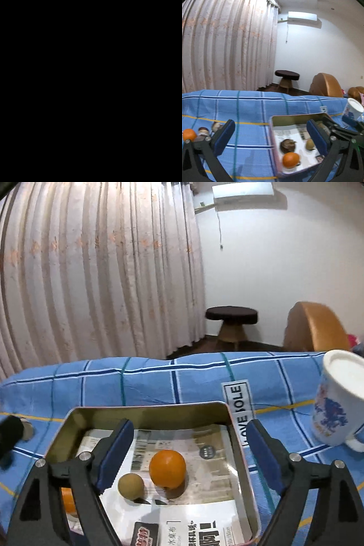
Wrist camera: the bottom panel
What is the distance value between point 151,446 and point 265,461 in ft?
0.49

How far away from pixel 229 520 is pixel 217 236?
2586mm

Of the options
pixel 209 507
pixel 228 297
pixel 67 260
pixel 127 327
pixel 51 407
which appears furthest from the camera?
pixel 228 297

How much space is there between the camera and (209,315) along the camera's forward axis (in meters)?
1.81

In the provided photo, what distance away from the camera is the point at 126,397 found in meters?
0.23

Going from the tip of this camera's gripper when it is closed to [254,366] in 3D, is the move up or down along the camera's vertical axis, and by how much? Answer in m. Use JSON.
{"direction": "up", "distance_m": 0.041}

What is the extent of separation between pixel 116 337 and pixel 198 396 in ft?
4.00

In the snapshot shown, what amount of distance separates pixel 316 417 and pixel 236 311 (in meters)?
1.80

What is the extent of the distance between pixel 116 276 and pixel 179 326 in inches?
40.05

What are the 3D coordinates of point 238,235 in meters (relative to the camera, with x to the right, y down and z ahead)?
(0.711, -1.695, 1.700)

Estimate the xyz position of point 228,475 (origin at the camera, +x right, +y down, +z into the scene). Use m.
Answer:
(0.046, 0.112, 0.142)

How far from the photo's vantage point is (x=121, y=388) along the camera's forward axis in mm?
233

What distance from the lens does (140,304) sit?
1400 millimetres

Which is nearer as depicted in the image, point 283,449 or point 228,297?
point 283,449

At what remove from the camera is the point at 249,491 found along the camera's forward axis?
9.2cm

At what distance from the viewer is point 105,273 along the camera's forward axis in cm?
106.8

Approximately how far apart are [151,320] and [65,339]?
812 millimetres

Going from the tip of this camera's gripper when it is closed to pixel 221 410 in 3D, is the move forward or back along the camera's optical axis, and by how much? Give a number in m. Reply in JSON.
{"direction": "forward", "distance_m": 0.061}

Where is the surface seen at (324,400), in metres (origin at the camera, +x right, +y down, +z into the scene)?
(0.160, 0.038, 0.142)

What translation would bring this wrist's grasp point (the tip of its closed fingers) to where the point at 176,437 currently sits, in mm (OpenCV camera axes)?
(-14, 46, 70)

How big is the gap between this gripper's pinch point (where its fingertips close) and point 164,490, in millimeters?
82

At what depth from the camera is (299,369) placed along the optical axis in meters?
0.22

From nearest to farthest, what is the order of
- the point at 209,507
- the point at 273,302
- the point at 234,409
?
the point at 209,507 < the point at 234,409 < the point at 273,302

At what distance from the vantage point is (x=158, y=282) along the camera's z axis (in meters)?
1.54

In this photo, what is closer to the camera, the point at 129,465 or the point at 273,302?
the point at 129,465

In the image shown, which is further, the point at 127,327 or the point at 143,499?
the point at 127,327

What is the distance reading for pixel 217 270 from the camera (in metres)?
2.07
